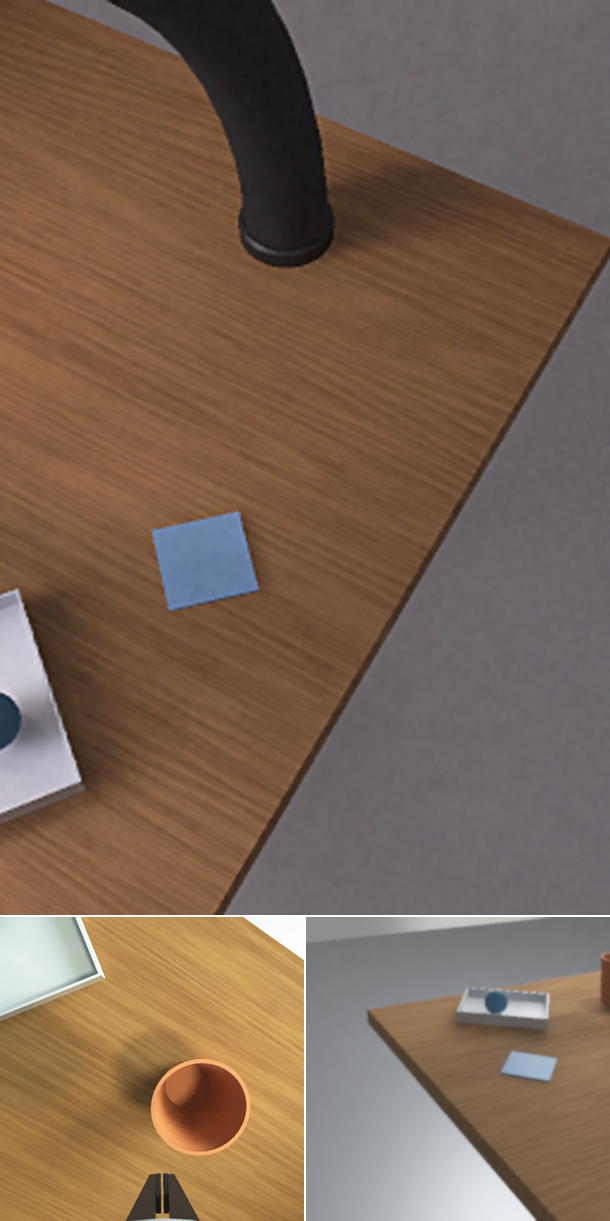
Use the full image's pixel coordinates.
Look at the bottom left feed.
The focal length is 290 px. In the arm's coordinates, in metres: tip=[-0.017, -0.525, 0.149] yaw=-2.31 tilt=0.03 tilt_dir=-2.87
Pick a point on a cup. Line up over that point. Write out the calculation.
Cup: pixel (200, 1107)
Going straight down, the gripper lands at: (159, 1129)
Gap right in the picture ≈ 0.045 m
Gap up in the picture ≈ -0.006 m, ignoring height (the point only appears above the landing spot because of the viewpoint)
Picture right, in the arm's axes = (cos(yaw), sin(yaw)) = (cos(-2.31), sin(-2.31)) = (-0.674, -0.739)
Picture up, in the arm's axes = (-sin(yaw), cos(yaw)) = (0.739, -0.674)
Move = gap right · picture right + gap up · picture up = 0.045 · (-0.674, -0.739) + (-0.006) · (0.739, -0.674) = (-0.035, -0.029) m
New position = tip + move = (-0.017, -0.525) + (-0.035, -0.029) = (-0.052, -0.554) m
Length of the move = √((-0.035)² + (-0.029)²) = 0.045 m
Lined up to begin with (within 0.02 m)? 0.045 ≥ 0.02, so no
